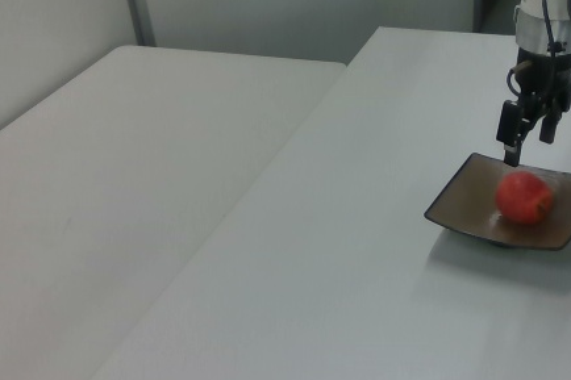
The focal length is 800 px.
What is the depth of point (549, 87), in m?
1.08
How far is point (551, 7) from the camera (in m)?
1.01
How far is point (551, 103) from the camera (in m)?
1.13
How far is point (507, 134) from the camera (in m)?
1.12
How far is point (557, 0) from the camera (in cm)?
100.6
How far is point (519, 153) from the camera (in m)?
1.14
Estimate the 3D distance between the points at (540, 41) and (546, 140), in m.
0.20
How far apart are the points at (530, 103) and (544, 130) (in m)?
0.12
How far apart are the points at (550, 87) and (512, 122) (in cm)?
6.8
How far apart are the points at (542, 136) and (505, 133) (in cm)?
11.5
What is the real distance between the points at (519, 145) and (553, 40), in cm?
15.8
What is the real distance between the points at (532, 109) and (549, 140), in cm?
11.2
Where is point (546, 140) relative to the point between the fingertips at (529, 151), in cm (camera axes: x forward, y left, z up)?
2.2, -3.1, 2.0
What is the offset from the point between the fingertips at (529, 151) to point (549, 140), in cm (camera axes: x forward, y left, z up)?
1.9, -3.4, 2.0
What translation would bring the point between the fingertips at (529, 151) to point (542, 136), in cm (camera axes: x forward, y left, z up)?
2.4, -2.6, 2.7
